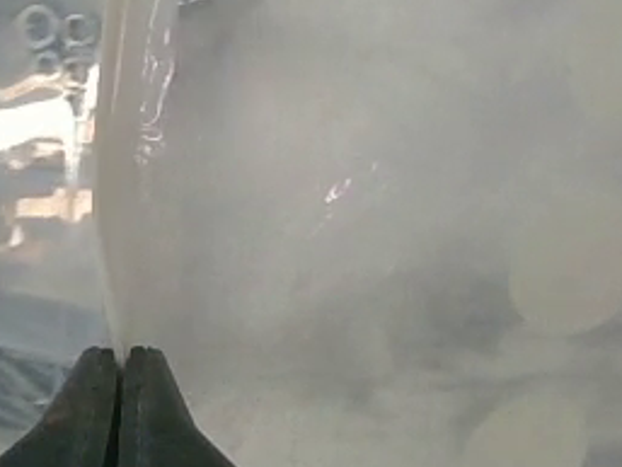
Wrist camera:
Input: So how far away from us is the point at (37, 85) in this picture, in cm?
Output: 28.0
Input: please estimate depth for the point at (42, 267)
Report lengths in cm.
Output: 28.8
Input: For the log: distance between the point at (42, 267) and the point at (618, 395), in cm?
Output: 16.9
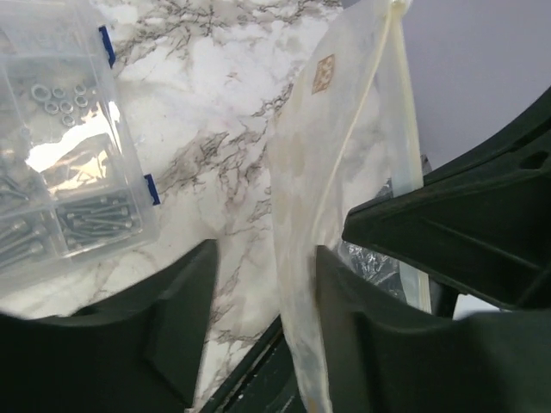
Input: So how far away from us is the point at (160, 175) in this picture, in cm?
Output: 32.2
Input: please estimate depth for the point at (503, 341)
Report lengths in cm.
Output: 3.1
Input: For the log: distance between the point at (530, 248) and the point at (160, 175), in cm?
Output: 28.9
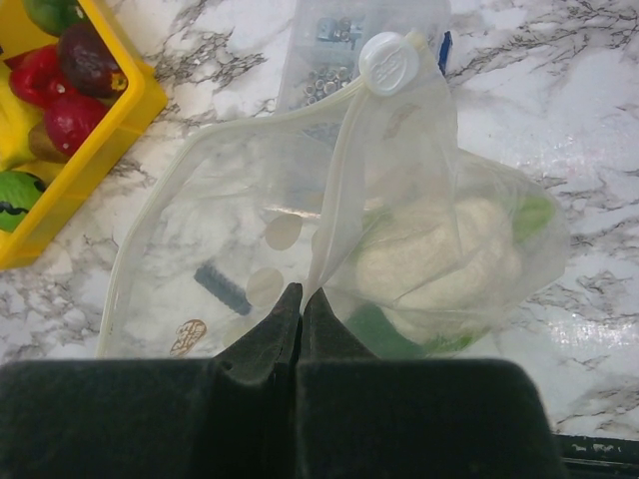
Input: So how far away from us is the point at (332, 41) in this picture, in cm?
Output: 37.4
Input: please estimate depth for the point at (55, 185)
Report lengths in cm.
Output: 44.2
Input: For the log: distance between the point at (55, 185) and the point at (589, 331), in cm?
Output: 55.1
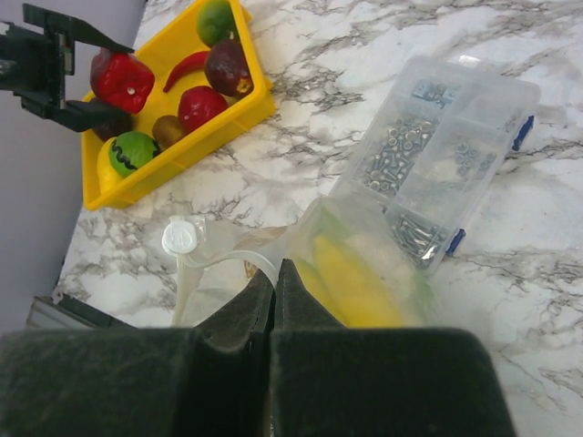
Input: So how far away from us is the point at (351, 78) in this picture, in cm?
Output: 46.6
Input: please estimate depth for the point at (325, 95)
Report lengths in cm.
Output: 48.0
Input: For the log: distance between the point at (396, 124) and the point at (433, 76), in cm?
Output: 6.7
